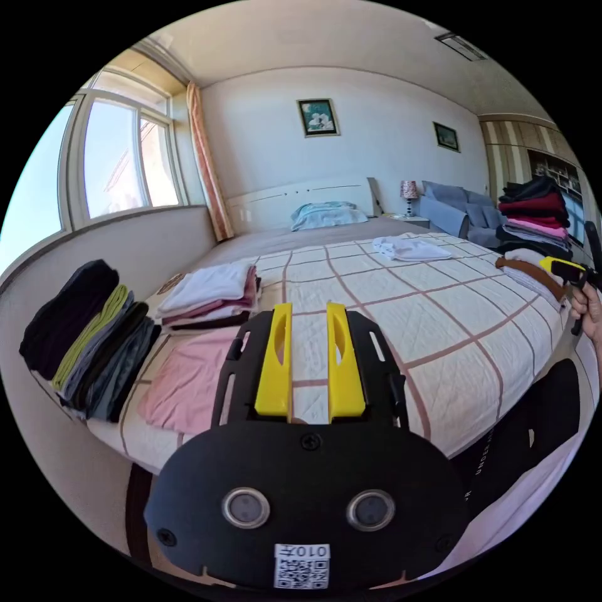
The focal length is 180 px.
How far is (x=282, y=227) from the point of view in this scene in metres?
2.39

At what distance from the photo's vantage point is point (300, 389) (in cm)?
30.8

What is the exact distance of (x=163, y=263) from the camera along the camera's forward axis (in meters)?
1.19

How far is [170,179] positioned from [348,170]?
2.66 m

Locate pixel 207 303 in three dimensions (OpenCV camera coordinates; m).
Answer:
(-0.285, -0.011, 0.485)

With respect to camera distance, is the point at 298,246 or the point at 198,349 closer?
the point at 198,349

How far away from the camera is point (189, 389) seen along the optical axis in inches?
12.91

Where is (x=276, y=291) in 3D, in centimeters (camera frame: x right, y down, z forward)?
(-10.3, -6.2, 67.3)

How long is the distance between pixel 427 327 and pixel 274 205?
2693 mm

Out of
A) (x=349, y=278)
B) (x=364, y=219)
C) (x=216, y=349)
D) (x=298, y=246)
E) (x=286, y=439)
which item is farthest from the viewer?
(x=364, y=219)

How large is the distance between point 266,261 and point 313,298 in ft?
1.95

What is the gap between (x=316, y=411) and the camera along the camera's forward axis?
268 millimetres

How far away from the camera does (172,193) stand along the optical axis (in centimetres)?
172.6

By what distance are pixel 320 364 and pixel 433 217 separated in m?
3.06

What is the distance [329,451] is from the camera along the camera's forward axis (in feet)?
0.14

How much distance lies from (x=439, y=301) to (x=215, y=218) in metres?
2.60

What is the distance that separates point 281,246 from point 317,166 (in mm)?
1862

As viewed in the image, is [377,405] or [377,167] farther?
[377,167]

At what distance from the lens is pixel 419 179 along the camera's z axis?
87.17 inches

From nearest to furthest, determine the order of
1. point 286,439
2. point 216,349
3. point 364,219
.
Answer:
1. point 286,439
2. point 216,349
3. point 364,219

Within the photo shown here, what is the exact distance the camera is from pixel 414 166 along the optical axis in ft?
6.89

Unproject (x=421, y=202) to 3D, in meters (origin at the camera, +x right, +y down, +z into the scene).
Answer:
(1.981, -1.763, 2.252)

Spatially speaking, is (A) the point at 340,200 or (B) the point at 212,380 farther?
(A) the point at 340,200
